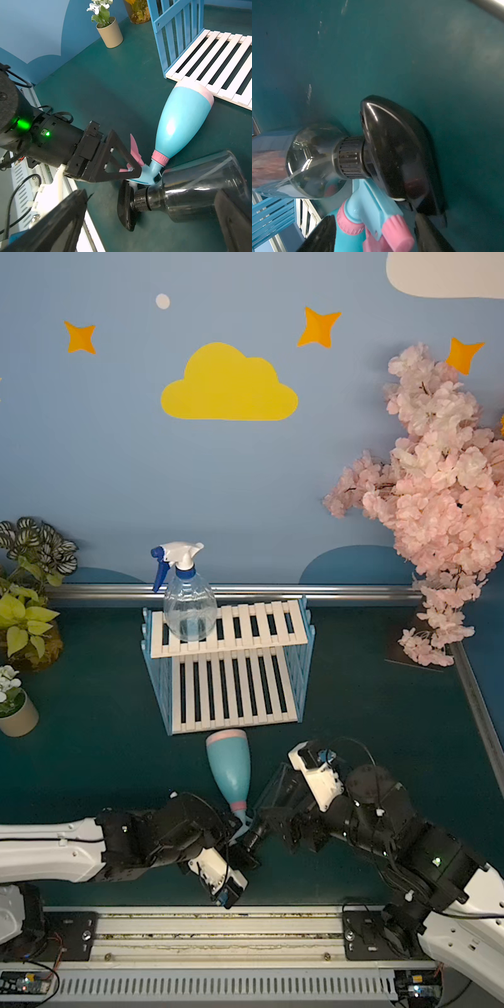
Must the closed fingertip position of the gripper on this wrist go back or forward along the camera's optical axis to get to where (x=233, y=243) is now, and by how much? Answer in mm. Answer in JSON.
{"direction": "back", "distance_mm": 25}

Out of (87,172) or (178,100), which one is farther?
(178,100)

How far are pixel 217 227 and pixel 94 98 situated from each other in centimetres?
42.4

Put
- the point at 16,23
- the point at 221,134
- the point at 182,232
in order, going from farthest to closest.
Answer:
1. the point at 16,23
2. the point at 221,134
3. the point at 182,232

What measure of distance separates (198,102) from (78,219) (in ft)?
0.756

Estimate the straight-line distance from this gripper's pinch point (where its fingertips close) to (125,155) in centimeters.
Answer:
11.7

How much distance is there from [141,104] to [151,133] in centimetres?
9.1

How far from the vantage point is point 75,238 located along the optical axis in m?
0.094

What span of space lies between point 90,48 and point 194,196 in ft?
2.256

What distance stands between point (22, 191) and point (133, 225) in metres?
0.305

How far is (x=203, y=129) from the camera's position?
0.908ft

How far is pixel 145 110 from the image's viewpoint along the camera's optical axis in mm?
364

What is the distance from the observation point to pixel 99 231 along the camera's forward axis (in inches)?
10.66

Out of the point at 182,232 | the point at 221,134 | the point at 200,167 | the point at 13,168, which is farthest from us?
the point at 13,168

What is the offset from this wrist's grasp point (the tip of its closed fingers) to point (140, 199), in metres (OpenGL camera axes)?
(0.007, -0.060, -0.130)

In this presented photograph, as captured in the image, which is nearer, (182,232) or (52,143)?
(52,143)

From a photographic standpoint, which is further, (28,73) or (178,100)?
(28,73)

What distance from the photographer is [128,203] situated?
0.232 m

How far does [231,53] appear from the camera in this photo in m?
0.340

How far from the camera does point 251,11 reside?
388mm

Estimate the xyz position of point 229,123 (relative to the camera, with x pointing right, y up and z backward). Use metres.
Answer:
(0.213, 0.004, -0.261)

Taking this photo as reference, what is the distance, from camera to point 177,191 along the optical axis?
0.182 m

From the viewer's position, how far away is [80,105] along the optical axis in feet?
1.570

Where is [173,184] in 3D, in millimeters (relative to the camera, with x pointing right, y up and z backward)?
(66, -74, -189)

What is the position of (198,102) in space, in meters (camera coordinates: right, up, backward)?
(0.130, 0.040, -0.234)

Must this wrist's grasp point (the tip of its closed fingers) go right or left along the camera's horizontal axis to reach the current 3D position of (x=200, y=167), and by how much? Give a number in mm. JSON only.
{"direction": "right", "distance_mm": 84}

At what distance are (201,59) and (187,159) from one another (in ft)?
0.902
